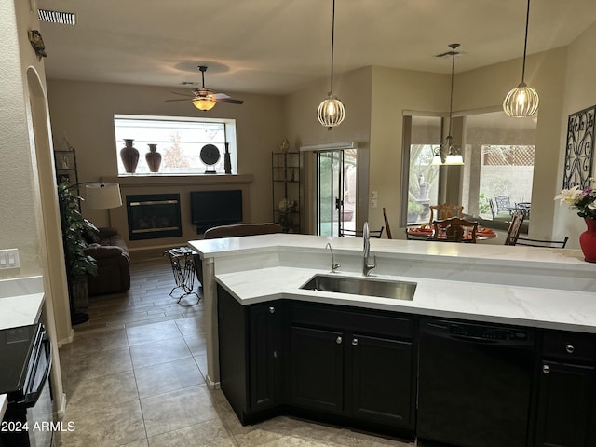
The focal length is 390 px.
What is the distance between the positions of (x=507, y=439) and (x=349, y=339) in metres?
1.03

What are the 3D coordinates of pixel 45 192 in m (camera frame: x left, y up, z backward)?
(2.26, 0.28, -3.52)

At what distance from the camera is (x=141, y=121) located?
7.79 metres

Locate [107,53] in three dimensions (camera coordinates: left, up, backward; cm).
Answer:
(251, 224, -519)

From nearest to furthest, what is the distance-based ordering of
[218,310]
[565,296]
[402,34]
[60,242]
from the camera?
[565,296], [218,310], [60,242], [402,34]

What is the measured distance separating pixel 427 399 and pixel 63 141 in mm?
7113

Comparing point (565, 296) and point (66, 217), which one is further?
point (66, 217)

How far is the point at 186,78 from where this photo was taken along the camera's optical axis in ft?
22.3

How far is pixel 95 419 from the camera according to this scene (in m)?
2.72

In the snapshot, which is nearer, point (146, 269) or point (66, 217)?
point (66, 217)

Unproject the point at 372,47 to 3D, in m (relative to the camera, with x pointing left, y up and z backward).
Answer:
(-0.95, 2.24, -5.03)

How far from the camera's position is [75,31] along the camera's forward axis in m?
4.29

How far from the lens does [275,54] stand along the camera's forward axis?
5.32 m

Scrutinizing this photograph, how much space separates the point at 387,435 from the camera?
101 inches

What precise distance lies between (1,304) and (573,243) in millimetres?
5485

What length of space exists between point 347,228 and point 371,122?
208 centimetres

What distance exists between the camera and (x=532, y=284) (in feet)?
8.71

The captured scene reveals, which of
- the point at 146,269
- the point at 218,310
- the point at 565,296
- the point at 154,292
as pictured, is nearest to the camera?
the point at 565,296

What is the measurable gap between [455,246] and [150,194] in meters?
6.14

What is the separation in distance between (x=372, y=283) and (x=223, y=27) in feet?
10.4

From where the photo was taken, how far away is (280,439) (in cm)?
254

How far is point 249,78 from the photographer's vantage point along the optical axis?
22.5ft
